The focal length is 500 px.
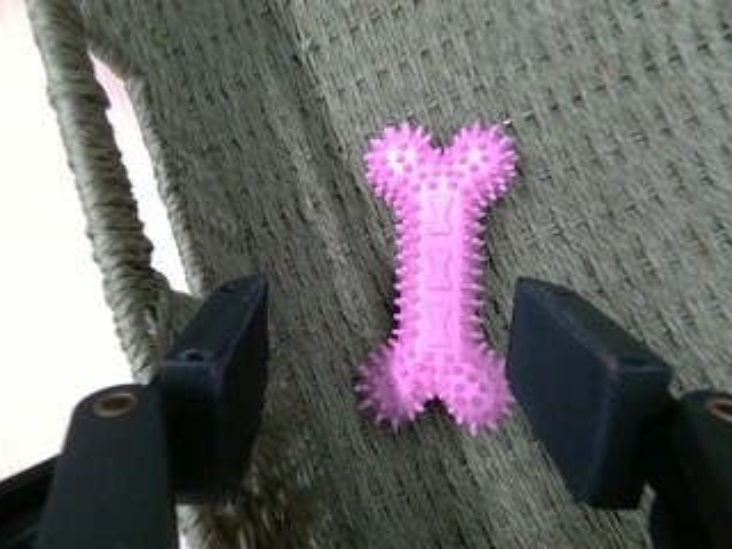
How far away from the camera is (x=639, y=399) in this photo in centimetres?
7.1

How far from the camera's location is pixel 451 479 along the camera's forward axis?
202 mm

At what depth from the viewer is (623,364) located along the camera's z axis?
0.071m

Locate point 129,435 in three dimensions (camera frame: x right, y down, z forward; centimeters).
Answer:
(-2.9, 2.0, 6.0)

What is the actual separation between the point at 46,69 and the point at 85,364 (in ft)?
0.525

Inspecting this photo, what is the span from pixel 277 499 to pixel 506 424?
0.102 m

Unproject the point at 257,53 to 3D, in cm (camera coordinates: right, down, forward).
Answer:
(-5.2, -10.6, 23.5)

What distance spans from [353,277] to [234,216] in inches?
2.38

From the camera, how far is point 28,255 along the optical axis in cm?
24.1

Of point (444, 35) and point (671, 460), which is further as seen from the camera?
point (444, 35)

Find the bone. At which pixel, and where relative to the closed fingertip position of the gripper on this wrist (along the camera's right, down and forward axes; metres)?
(440, 280), offset (0.024, -0.004, 0.071)

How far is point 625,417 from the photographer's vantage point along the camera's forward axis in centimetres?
7.2

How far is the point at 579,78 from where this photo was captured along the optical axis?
8.52 inches

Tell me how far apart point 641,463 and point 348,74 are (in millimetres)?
201

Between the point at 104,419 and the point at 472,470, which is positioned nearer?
the point at 104,419

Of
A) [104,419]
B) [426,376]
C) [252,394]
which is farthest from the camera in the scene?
[426,376]

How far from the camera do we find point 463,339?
0.596ft

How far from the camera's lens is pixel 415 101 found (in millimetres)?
224
